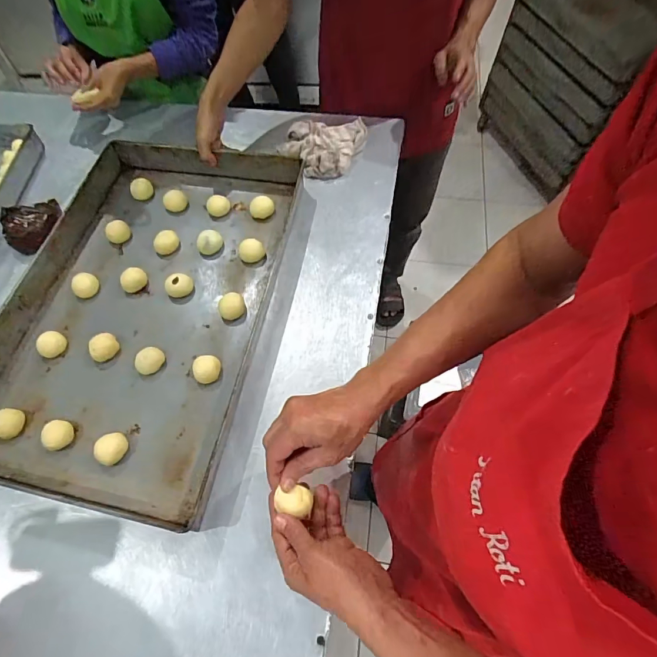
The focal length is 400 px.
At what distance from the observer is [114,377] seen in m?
0.614

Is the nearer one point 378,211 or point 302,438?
point 302,438

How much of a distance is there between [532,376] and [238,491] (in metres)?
0.408

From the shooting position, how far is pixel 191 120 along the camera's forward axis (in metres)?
0.992

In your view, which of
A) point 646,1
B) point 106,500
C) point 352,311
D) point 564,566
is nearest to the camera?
point 564,566

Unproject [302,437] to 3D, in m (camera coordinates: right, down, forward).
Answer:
(-0.029, 0.114, 0.411)

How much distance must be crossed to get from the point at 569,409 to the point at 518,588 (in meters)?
0.146

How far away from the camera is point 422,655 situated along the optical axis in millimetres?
329

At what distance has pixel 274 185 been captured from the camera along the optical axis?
31.61 inches

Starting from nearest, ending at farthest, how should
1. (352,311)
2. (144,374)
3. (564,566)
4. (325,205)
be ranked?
(564,566) < (144,374) < (352,311) < (325,205)

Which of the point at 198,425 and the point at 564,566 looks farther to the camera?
the point at 198,425

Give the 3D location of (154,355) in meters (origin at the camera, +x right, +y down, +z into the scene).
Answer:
(-0.275, 0.043, 0.604)

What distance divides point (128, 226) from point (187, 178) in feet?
0.532

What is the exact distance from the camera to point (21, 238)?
70.7 centimetres

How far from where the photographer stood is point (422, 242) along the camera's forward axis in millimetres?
1936

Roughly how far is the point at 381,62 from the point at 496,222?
140.1 centimetres

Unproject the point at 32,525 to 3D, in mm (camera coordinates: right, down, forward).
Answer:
(-406, 269, 499)

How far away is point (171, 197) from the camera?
29.72 inches

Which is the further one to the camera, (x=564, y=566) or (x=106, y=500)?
(x=106, y=500)

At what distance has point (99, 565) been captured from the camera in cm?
47.8

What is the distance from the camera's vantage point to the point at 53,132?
0.876m

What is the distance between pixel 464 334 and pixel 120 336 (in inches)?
20.82

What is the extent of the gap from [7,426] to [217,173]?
0.580m
